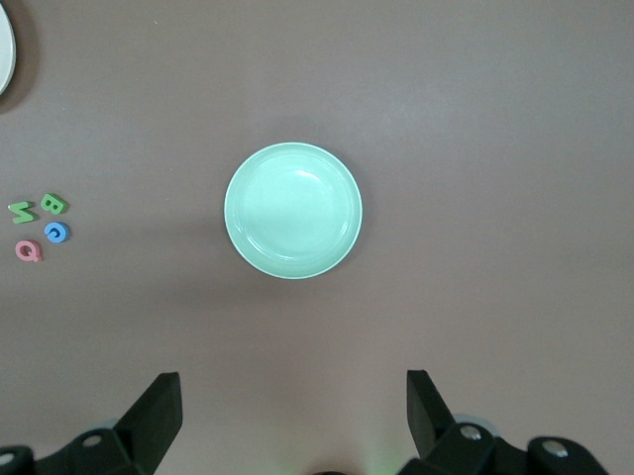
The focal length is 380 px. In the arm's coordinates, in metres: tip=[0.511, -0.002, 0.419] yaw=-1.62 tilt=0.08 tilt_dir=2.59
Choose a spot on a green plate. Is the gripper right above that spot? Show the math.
Green plate: pixel (293, 210)
Going straight down, the gripper lands at: (320, 226)
Error right in the picture ~ -0.040 m
Error up in the picture ~ 0.024 m
Picture right, in the arm's axes = (cos(yaw), sin(yaw)) = (cos(-1.62), sin(-1.62)) = (-0.049, -0.999)
Picture up, in the arm's axes = (-sin(yaw), cos(yaw)) = (0.999, -0.049)
Move = error right * picture right + error up * picture up = -0.040 * (-0.049, -0.999) + 0.024 * (0.999, -0.049) = (0.026, 0.039) m
Target = tip + move = (0.511, -0.002) + (0.026, 0.039) = (0.537, 0.037) m
Length of the move = sqrt(0.026**2 + 0.039**2) = 0.047 m
Lined up (within 0.02 m)? 0.047 >= 0.02, so no
